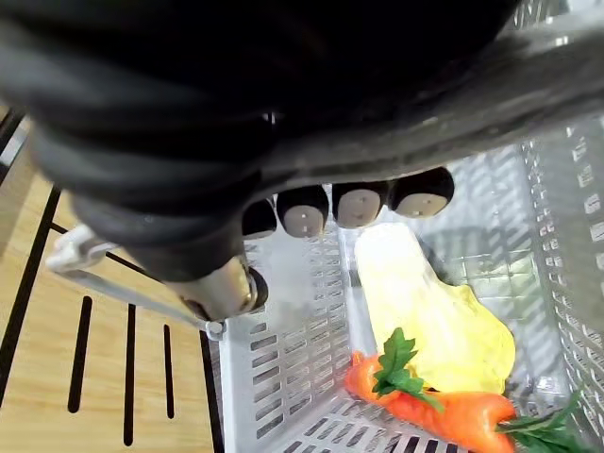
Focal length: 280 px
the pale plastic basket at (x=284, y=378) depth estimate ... 26.7 cm
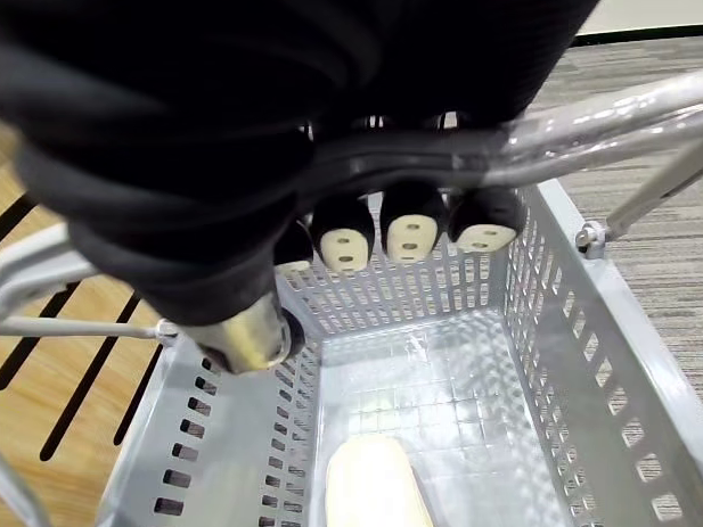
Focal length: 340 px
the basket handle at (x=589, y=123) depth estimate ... 7.3 cm
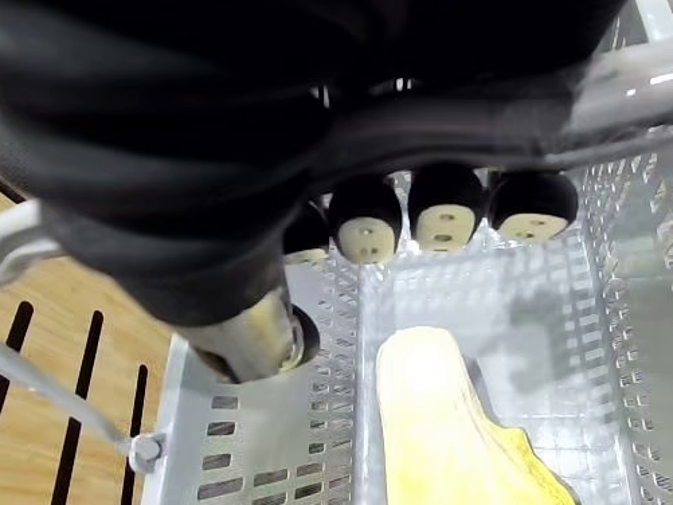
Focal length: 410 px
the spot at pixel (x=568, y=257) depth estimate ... 33.0 cm
